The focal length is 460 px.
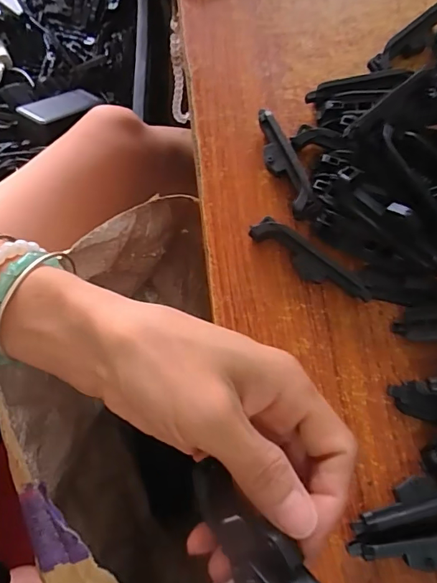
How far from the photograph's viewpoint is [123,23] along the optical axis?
75.6 cm

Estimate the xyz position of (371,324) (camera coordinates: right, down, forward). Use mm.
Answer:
(87, 19, 259)

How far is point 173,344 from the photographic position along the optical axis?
0.17m

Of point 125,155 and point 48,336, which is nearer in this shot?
point 48,336

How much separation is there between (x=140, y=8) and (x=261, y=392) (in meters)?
0.69

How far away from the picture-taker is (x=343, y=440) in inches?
6.93

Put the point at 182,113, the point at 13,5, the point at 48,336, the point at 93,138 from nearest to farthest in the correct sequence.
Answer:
the point at 48,336 < the point at 93,138 < the point at 182,113 < the point at 13,5

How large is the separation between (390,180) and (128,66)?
59.9 cm

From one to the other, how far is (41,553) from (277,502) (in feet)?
0.59

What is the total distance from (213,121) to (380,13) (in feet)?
0.50

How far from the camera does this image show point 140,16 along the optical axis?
0.68 m

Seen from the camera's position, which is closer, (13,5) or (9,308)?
(9,308)

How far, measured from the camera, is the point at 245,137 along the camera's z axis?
0.30 meters

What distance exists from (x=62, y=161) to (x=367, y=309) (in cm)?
30.3

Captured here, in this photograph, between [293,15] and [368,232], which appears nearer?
[368,232]

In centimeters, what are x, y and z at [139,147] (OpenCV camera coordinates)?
(-7.7, -14.0, 44.4)

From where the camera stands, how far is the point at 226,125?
0.989 feet

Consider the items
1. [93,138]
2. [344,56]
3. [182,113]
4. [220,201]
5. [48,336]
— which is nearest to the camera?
[48,336]

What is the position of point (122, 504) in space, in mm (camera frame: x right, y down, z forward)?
(-90, 199, 425)

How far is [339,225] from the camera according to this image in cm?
25.9

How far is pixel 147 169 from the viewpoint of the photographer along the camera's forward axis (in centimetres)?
45.0

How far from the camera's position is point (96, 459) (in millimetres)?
410

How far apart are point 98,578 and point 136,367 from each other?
6.59 inches
